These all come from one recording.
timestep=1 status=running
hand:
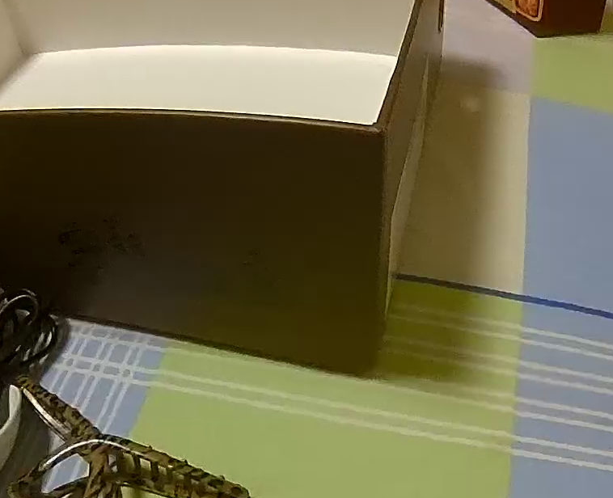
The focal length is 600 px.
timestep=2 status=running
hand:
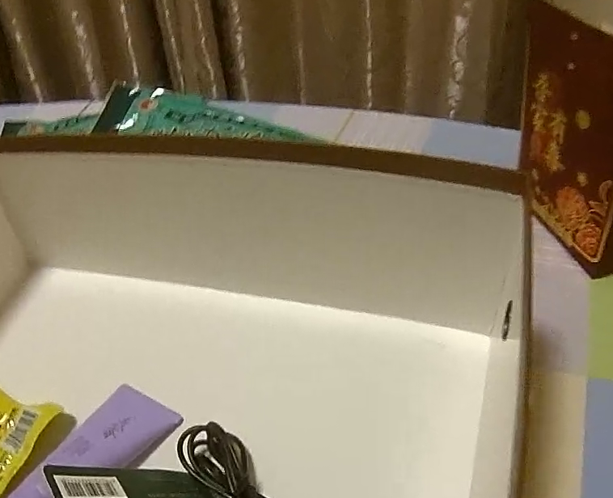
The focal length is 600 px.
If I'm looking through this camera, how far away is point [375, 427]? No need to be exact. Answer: 31 cm
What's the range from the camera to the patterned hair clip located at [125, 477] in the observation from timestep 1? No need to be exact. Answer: 21 cm
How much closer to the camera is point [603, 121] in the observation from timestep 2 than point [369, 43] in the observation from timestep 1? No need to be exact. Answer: 5 cm
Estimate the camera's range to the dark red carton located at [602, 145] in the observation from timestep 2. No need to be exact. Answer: 34 cm
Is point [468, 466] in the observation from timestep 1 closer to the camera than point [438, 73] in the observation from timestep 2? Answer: Yes
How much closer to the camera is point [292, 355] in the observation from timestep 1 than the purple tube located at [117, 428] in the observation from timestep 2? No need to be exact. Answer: 6 cm
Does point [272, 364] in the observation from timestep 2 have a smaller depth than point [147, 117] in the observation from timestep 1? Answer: No
